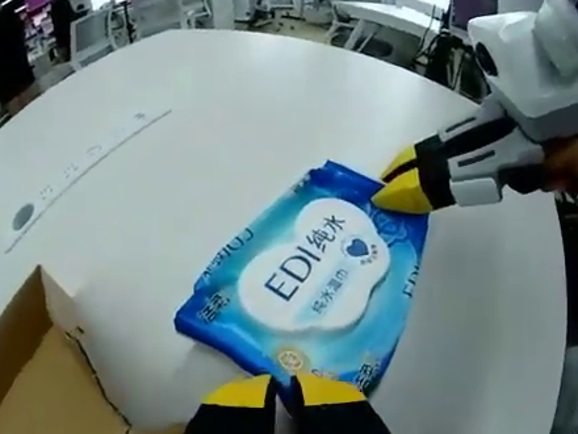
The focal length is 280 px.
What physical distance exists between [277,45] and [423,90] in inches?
13.24

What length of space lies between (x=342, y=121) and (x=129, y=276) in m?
0.29

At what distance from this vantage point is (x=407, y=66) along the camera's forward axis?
79.53 inches

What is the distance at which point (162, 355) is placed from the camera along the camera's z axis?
15.4 centimetres

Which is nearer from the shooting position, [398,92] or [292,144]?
[292,144]

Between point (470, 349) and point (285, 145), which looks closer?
point (470, 349)

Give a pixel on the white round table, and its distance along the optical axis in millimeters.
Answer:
(197, 111), 345 millimeters

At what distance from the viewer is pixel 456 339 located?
0.555 ft

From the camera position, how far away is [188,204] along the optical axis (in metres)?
0.24

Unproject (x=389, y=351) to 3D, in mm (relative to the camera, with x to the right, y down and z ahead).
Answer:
(60, 77, 142)

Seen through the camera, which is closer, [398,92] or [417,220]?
[417,220]

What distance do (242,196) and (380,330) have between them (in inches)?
6.34

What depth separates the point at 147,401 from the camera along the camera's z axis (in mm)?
133

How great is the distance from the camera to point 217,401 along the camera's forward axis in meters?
0.07

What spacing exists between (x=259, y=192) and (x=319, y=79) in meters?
0.28

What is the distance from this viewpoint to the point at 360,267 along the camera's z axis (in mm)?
170

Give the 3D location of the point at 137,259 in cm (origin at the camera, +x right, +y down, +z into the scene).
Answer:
(-12.3, 3.2, 20.0)

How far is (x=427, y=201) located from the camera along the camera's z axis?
0.569ft
